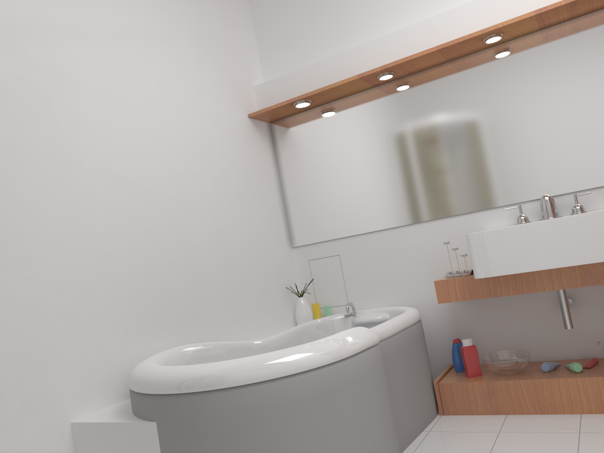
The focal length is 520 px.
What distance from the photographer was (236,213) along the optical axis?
10.3ft

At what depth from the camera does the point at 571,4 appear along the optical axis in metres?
2.53

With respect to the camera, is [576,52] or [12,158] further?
[576,52]

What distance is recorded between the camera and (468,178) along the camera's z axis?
9.89 feet

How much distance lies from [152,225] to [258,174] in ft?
3.44

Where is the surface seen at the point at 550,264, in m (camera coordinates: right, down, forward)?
(1.10, 0.17, 2.33)

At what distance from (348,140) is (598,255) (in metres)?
1.64

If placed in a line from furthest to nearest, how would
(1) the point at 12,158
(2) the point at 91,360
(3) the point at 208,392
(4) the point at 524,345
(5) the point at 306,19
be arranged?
(5) the point at 306,19
(4) the point at 524,345
(2) the point at 91,360
(1) the point at 12,158
(3) the point at 208,392

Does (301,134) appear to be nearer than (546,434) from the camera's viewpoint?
No

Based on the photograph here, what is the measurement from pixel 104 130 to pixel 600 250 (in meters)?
2.24

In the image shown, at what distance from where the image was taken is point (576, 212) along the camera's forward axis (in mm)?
2666

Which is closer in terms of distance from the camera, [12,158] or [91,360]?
[12,158]

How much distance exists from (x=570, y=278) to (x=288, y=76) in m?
2.07

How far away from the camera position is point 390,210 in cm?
325

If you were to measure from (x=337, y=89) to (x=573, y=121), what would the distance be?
1.32m

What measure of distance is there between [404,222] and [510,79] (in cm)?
99

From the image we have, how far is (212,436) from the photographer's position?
1656 mm

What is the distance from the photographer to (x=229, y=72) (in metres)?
3.35

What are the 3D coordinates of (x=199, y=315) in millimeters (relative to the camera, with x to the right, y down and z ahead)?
(-527, 460, 2692)

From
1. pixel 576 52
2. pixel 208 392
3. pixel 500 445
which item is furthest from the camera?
pixel 576 52

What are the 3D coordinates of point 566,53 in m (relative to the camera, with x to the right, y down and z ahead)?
(1.39, -0.91, 2.75)

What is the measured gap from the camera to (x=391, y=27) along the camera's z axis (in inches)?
127

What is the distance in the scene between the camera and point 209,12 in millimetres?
3279
